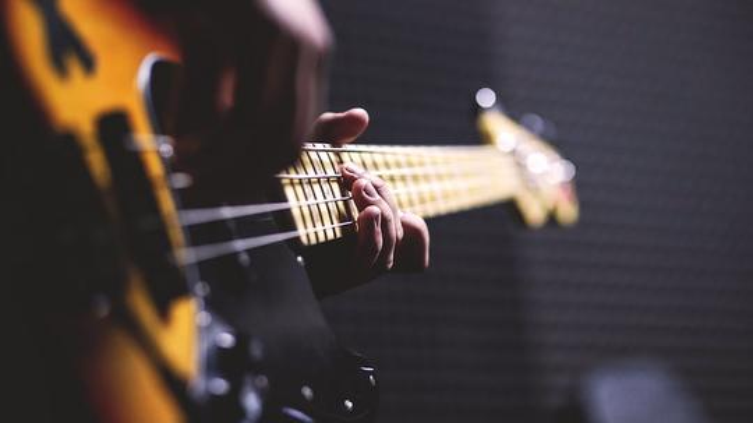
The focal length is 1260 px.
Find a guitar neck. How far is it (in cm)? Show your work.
Position in the image: (406, 183)
Endpoints: (286, 194), (515, 169)
Span in the image = √((515 − 286)² + (194 − 169)²) = 230 px
Physical span ≈ 17.0 cm
Distance from the camera = focal length × physical span ÷ span in the image = 1260 × 17.0 ÷ 230 = 93.1 cm
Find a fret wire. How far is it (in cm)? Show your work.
Position in the image: (314, 191)
Endpoints: (306, 152), (324, 240)
Span in the image = √((324 − 306)² + (240 − 152)²) = 90 px
Physical span ≈ 5.6 cm
Distance from the camera = focal length × physical span ÷ span in the image = 1260 × 5.6 ÷ 90 = 78.4 cm
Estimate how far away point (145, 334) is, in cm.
60.9
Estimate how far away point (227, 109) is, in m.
0.611
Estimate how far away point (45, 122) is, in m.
0.600
